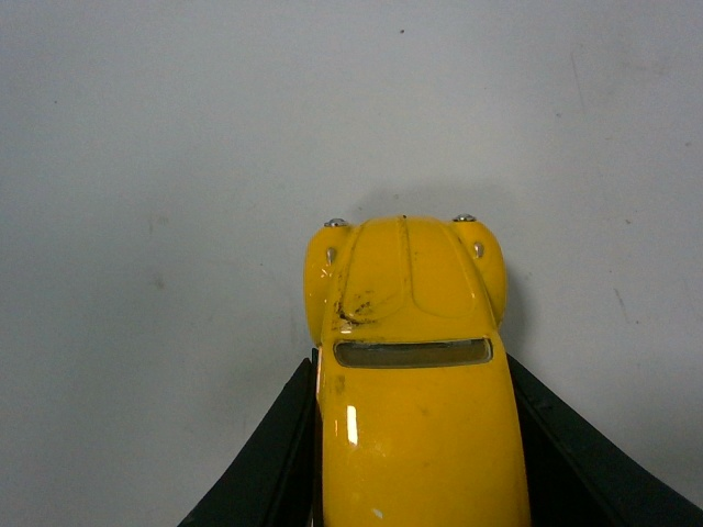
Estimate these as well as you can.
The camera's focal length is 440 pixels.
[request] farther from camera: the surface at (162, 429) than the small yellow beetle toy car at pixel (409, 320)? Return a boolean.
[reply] true
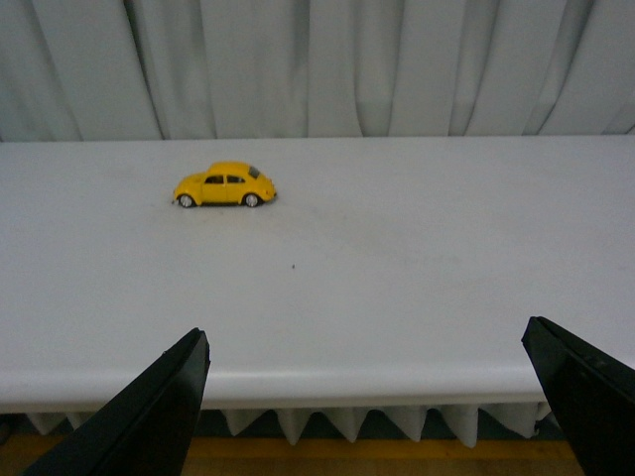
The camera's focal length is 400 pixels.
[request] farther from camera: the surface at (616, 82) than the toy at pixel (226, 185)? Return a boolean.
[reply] true
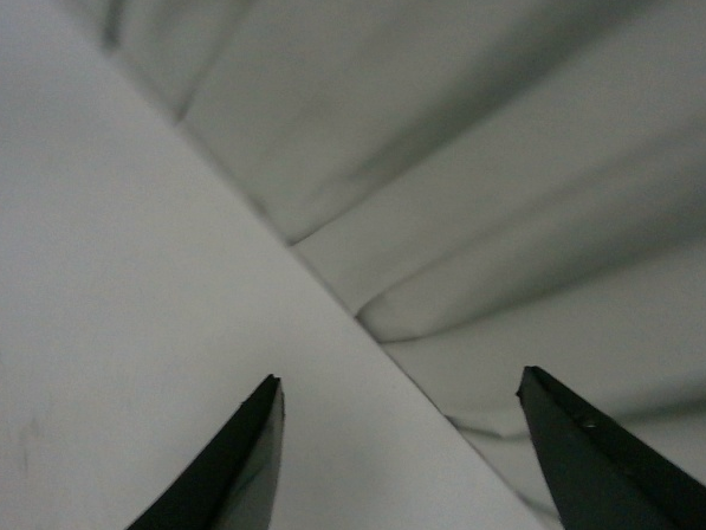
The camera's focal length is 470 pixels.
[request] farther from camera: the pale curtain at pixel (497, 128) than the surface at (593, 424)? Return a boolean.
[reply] true
